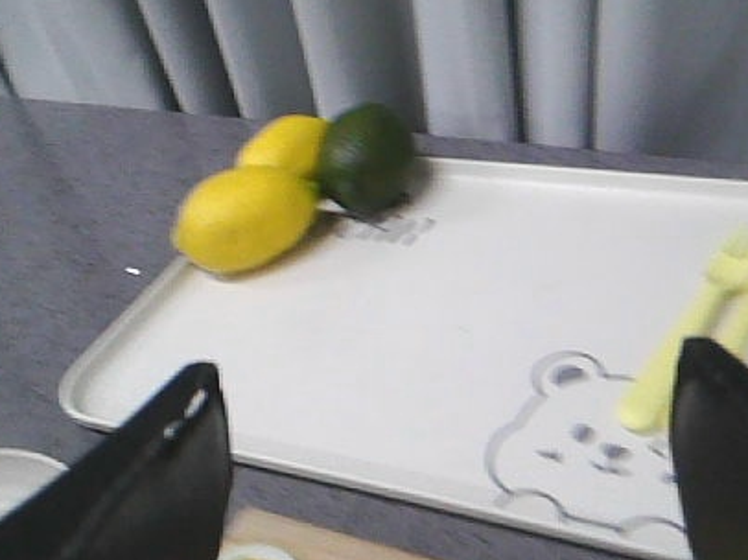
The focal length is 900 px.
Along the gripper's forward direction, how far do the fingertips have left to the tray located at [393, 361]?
In the pointing direction, the distance still to close between the jaws and the tray located at [393, 361] is 32.3 cm.

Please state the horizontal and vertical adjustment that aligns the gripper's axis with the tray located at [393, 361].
To line the gripper up with the tray located at [393, 361] in its own frame, it should move 3.0 cm left and 19.7 cm down.

